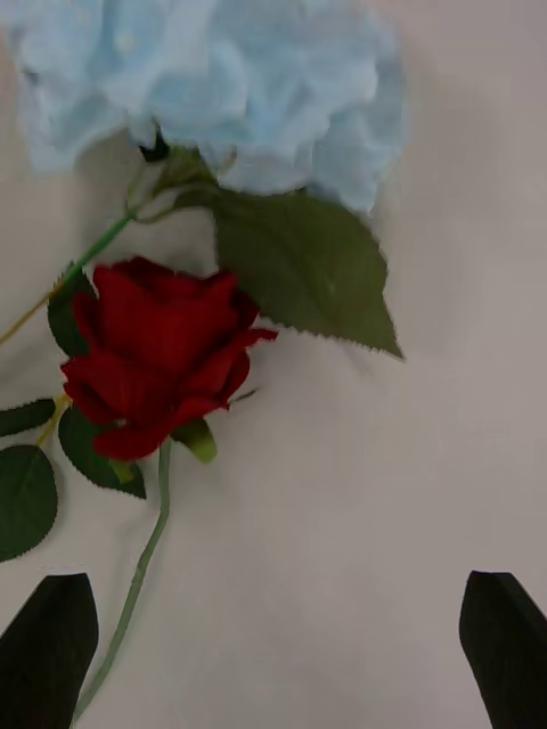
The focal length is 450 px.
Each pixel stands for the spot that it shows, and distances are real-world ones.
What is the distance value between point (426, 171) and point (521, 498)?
162mm

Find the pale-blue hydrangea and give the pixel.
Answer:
[217, 79]

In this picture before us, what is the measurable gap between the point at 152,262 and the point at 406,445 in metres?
0.153

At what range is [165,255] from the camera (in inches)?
8.72

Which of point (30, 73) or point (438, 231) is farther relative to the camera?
point (438, 231)

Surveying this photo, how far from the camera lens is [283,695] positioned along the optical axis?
23.2 cm

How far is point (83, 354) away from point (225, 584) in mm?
137

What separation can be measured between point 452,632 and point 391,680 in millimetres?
40

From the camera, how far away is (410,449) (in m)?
0.217

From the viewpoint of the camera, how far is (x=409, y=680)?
22.5 cm

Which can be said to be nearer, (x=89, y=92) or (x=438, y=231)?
(x=89, y=92)

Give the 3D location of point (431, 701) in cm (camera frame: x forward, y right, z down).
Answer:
(22.5, 8.3, 17.0)

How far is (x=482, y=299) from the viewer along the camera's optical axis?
209mm

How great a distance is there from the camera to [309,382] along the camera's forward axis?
0.720ft

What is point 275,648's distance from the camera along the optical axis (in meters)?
0.231

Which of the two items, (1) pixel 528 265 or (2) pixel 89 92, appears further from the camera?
(1) pixel 528 265

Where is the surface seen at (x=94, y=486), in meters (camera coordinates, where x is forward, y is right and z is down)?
(0.234, -0.091, 0.063)

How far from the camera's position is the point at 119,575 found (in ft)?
0.775
